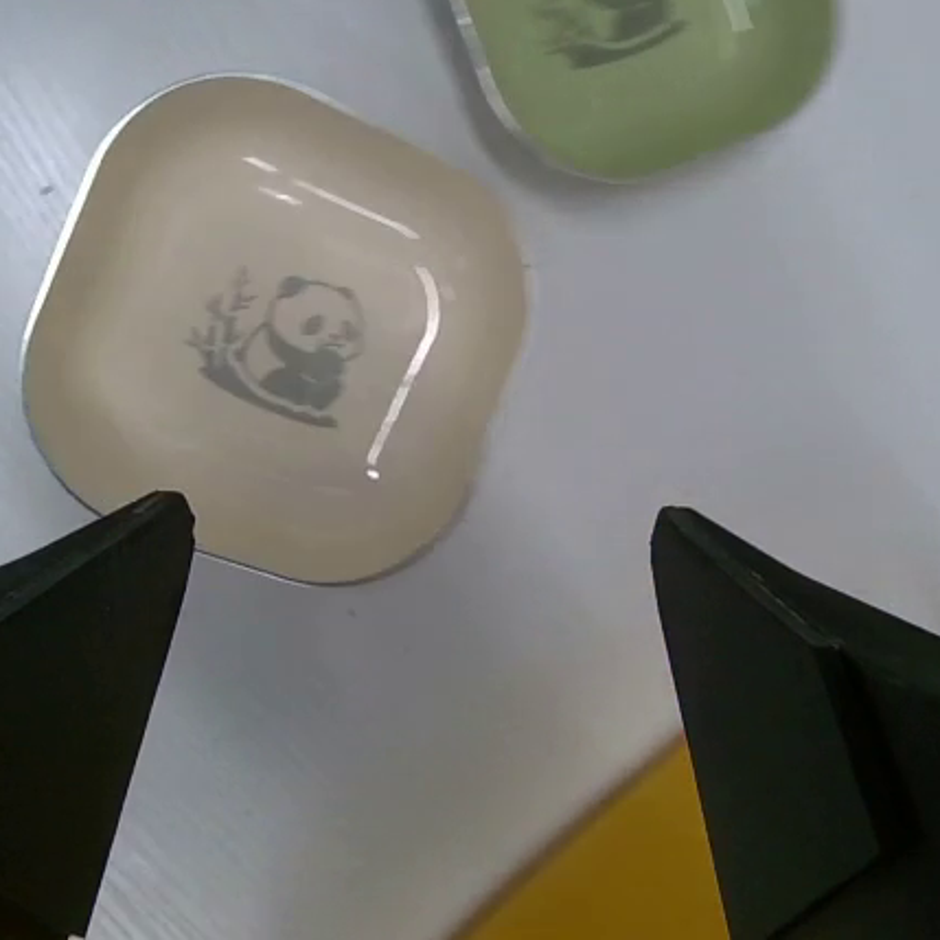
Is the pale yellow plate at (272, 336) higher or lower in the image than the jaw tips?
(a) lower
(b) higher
(b)
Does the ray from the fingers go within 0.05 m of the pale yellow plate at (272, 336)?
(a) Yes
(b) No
(b)
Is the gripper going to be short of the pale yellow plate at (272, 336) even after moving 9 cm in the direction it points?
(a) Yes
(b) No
(a)
